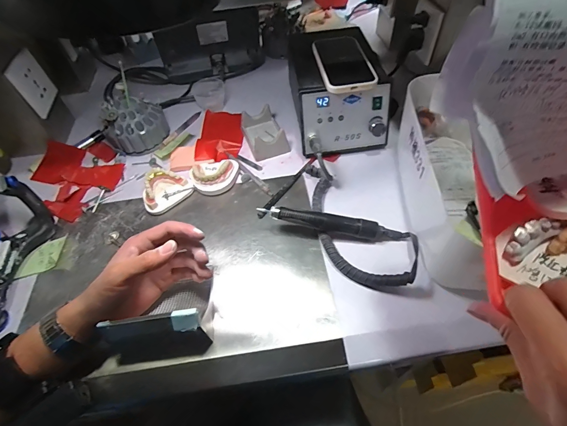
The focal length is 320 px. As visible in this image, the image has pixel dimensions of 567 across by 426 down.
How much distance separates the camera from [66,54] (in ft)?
1.981

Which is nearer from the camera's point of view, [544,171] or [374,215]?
[544,171]

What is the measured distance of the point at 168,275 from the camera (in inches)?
15.12

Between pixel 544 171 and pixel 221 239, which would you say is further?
pixel 221 239

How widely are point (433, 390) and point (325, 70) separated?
58.4 cm

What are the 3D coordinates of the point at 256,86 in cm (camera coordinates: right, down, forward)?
(-5.6, -26.5, 67.4)

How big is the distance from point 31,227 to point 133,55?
0.506 m

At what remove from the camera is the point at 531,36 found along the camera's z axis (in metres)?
0.159

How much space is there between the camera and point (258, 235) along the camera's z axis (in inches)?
18.37

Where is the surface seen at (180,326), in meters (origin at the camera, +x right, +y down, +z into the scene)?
(-0.107, 0.117, 0.331)

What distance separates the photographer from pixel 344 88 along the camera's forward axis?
47.0 centimetres

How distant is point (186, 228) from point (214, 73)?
0.484m

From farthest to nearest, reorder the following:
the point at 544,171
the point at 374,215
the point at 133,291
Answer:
the point at 374,215 → the point at 133,291 → the point at 544,171

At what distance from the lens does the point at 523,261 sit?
241mm

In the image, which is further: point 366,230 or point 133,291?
point 366,230

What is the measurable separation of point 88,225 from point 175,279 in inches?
8.55

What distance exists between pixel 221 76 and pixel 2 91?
38.0cm

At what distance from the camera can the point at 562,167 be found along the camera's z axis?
0.228m

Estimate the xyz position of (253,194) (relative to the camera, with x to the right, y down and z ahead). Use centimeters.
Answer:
(-4.8, -2.9, 50.9)

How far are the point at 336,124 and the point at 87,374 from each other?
18.63 inches

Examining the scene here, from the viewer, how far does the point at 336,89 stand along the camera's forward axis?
47.1 centimetres

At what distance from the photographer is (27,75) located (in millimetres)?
541

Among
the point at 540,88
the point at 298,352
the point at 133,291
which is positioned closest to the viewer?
the point at 540,88
